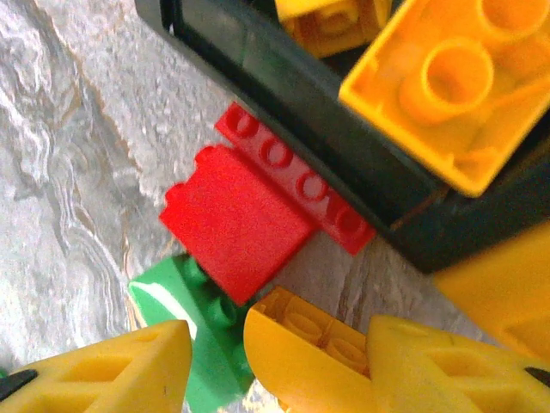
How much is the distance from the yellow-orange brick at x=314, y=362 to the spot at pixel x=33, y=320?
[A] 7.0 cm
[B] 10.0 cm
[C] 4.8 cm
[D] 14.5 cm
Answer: D
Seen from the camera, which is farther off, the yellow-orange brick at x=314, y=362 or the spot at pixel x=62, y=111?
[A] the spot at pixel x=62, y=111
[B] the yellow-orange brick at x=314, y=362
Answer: A
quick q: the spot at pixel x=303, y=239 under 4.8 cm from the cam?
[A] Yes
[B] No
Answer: B
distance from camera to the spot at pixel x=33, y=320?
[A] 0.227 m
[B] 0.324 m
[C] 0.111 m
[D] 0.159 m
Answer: D
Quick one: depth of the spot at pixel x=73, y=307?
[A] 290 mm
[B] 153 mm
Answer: B
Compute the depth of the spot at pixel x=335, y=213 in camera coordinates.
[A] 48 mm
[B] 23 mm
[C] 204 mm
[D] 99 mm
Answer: D
